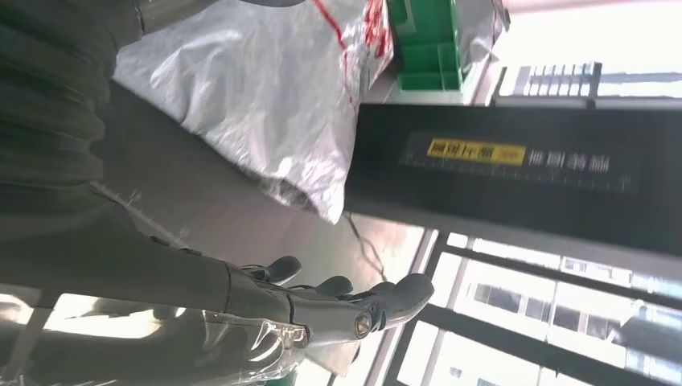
**Question:** farther from camera: point (110, 116) or point (182, 214)?
**Answer:** point (182, 214)

**Question:** i need the depth for point (133, 163)
(in cm)
**Answer:** around 22.4 centimeters

**Question:** I need to know if point (129, 106) is closer than 40 centimeters to the camera.
**Answer:** yes

**Question:** How far does point (306, 225) lie from the point of view of this shot in cm?
**Answer:** around 38.0 centimeters

**Question:** Camera distance of point (182, 192) in cm?
**Answer:** around 25.6 centimeters

**Question:** What's the length of the vector from point (306, 225) to point (110, 116) in cm?
**Answer:** around 21.5 centimeters

**Question:** Please report the distance between the lens and point (167, 210). (in cm)
**Answer:** around 24.9 centimeters

